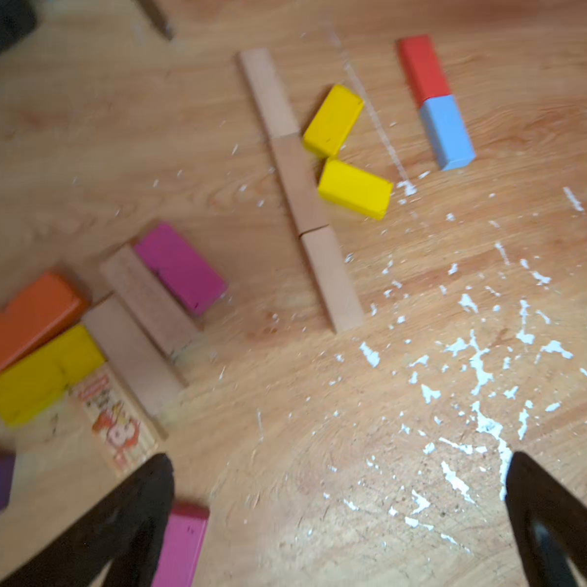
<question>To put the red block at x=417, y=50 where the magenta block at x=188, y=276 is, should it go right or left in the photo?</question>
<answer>left</answer>
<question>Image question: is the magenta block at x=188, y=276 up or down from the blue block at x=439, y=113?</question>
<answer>down</answer>
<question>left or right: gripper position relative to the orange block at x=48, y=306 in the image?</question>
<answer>right</answer>
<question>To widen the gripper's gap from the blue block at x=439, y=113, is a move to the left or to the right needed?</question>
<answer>left</answer>
